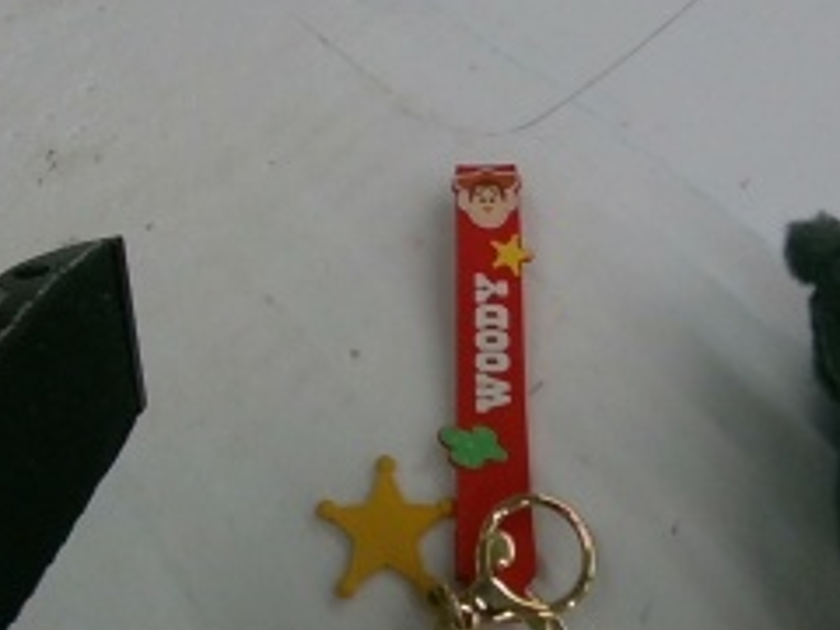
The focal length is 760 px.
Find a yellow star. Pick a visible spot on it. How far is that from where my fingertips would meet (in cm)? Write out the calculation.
Where the fingertips would meet: pixel (475, 278), depth ~ 11.2 cm
Yellow star: pixel (386, 533), depth ~ 16.2 cm
Forward = object depth - fingertip depth = 16.2 - 11.2 = 5.0 cm
Right of the fingertips ~ -1.5 cm
Down from the fingertips ~ 5.7 cm
Distance = sqrt(forward**2 + right**2 + down**2) = sqrt(5.0**2 + (-1.5)**2 + 5.7**2) = 7.7 cm
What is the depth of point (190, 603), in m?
0.156
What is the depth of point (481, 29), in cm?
24.7
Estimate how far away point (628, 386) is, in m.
0.180
